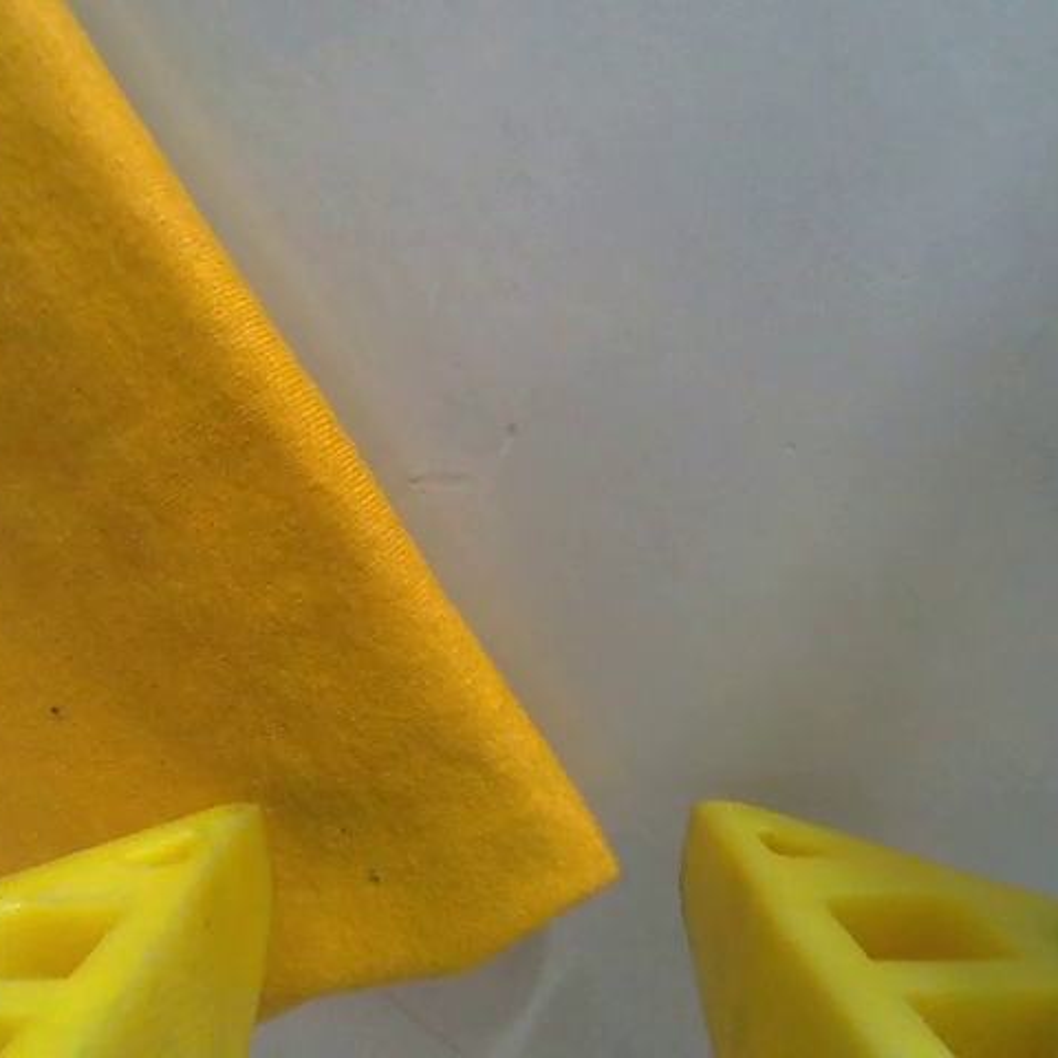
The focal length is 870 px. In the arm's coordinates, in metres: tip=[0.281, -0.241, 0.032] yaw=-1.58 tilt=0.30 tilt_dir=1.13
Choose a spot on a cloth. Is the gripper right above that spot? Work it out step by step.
Cloth: pixel (91, 585)
Going straight down, the gripper lands at: (483, 834)
Error right in the picture ≈ -0.047 m
Error up in the picture ≈ 0.026 m
Picture right, in the arm's axes = (cos(yaw), sin(yaw)) = (cos(-1.58), sin(-1.58)) = (-0.009, -1.000)
Picture up, in the arm's axes = (-sin(yaw), cos(yaw)) = (1.000, -0.009)
Move = error right * picture right + error up * picture up = -0.047 * (-0.009, -1.000) + 0.026 * (1.000, -0.009) = (0.026, 0.047) m
New position = tip + move = (0.281, -0.241) + (0.026, 0.047) = (0.307, -0.194) m
Distance to move = sqrt(0.026^2 + 0.047^2) = 0.054 m
Lined up (within 0.02 m)? 0.054 >= 0.02, so no
